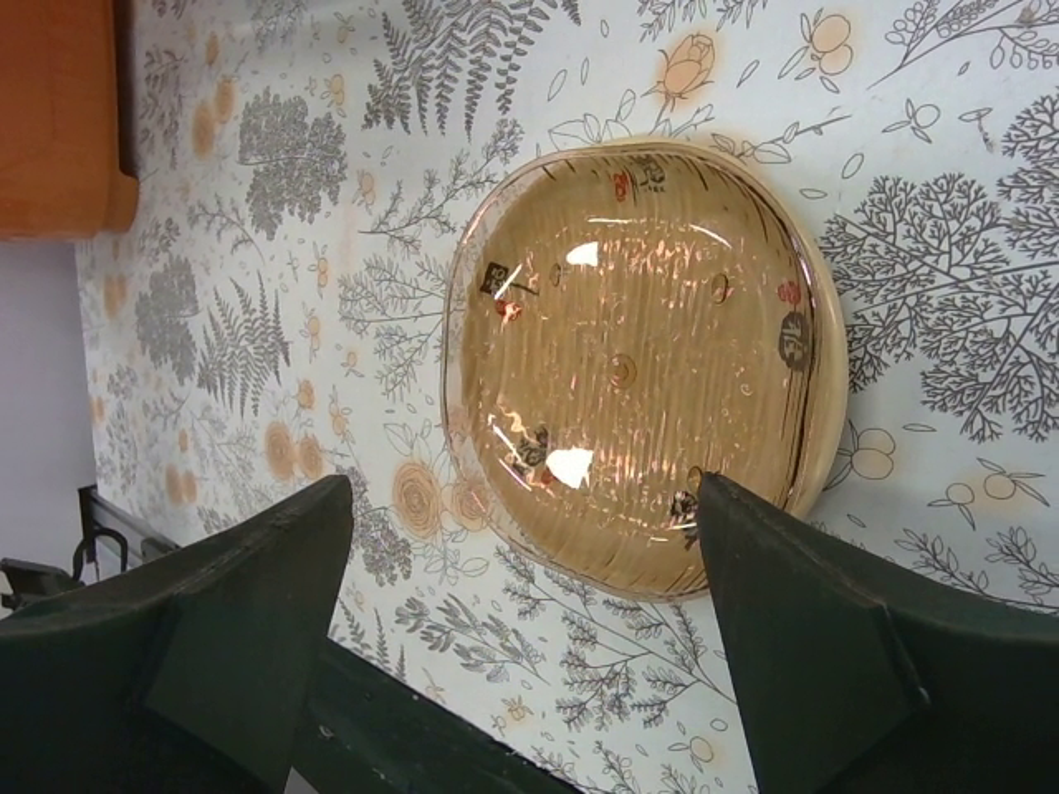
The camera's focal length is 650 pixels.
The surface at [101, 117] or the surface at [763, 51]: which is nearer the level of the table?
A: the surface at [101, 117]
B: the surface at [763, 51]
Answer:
B
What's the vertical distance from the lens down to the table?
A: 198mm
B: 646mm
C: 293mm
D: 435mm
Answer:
A
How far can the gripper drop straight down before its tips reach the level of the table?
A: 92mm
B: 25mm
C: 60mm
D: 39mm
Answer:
A
